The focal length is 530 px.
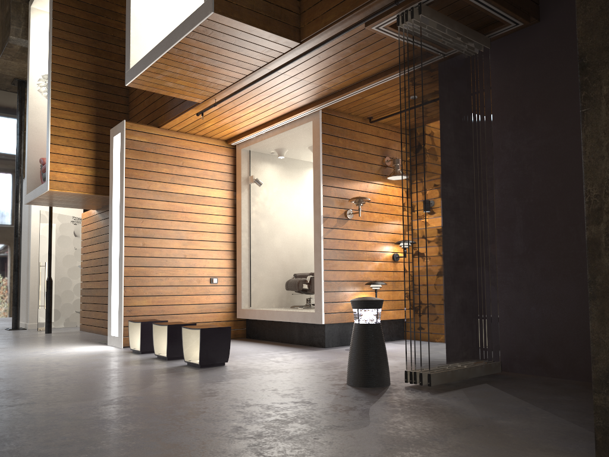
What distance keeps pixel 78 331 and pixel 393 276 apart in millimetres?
6260

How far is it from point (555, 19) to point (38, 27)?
8.31m

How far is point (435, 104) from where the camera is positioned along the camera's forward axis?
13.7 feet

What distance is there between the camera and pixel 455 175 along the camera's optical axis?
14.1ft

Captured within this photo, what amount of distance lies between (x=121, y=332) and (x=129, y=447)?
470 centimetres

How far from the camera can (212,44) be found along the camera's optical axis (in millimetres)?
4972

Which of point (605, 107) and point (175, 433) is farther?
point (175, 433)

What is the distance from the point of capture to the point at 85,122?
803 centimetres

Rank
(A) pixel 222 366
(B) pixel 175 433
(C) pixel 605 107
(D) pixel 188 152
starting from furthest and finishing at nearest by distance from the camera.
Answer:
(D) pixel 188 152
(A) pixel 222 366
(B) pixel 175 433
(C) pixel 605 107

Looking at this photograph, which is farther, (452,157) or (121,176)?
(121,176)

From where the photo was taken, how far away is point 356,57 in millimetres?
5260

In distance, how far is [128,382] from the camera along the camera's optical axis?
4.39 meters

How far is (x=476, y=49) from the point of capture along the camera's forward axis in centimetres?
459

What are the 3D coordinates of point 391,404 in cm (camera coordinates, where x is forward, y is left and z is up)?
(346, -57, -99)

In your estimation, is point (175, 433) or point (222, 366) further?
point (222, 366)

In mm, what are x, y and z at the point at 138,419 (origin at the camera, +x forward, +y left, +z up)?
(3137, 986, -982)

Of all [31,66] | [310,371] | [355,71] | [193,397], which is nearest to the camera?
[193,397]

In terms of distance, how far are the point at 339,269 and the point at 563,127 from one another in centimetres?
316

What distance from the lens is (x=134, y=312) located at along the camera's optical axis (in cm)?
711

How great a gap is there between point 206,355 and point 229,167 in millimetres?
3819

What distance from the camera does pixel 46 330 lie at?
374 inches

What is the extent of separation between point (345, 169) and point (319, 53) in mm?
1965

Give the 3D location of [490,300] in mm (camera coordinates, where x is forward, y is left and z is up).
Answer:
(4514, -1598, -394)
